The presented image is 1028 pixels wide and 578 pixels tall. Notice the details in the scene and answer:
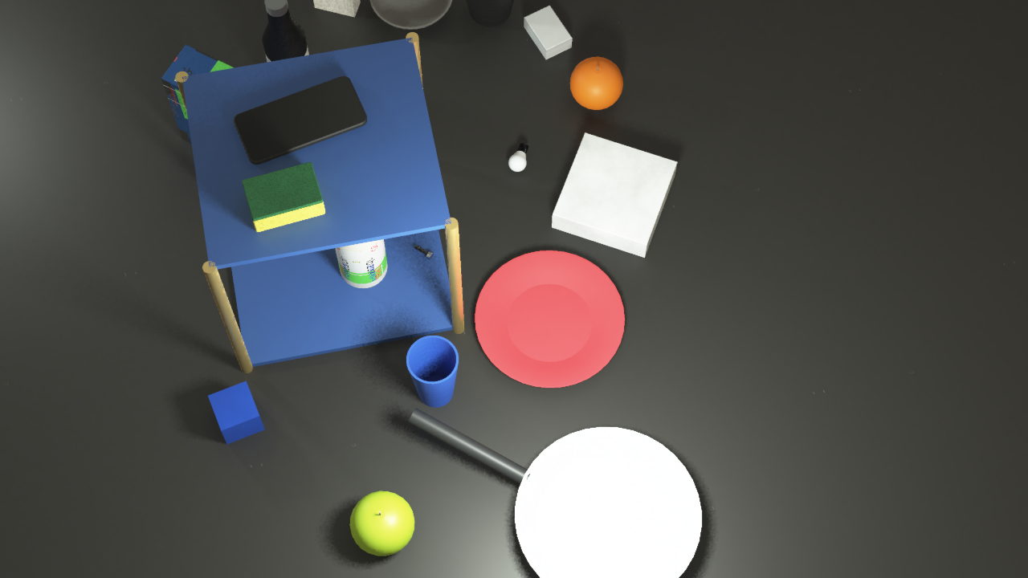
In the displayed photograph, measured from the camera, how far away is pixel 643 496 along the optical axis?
2257 mm

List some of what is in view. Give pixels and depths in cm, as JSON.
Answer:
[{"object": "phone", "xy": [299, 120], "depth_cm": 211.6}, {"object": "bulb", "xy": [519, 158], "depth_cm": 244.2}]

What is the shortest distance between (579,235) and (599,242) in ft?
0.099

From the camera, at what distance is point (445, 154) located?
2.473m

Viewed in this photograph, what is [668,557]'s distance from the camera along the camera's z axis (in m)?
2.223

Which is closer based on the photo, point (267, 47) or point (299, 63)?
point (299, 63)

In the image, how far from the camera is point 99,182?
2453 mm

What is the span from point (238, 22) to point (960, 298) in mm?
1124

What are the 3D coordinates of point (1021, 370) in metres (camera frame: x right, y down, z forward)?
(0.690, 0.111, 2.337)

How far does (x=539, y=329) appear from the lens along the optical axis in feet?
7.729

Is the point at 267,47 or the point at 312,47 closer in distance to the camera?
the point at 267,47

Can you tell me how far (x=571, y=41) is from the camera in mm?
2531

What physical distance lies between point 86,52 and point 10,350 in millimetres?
480

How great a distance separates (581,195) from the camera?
2398 millimetres

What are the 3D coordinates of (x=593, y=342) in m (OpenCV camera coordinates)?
(0.109, 0.073, 2.344)

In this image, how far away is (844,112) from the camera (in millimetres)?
2504

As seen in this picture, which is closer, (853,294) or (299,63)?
(299,63)

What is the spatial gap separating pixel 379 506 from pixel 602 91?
68.8 cm
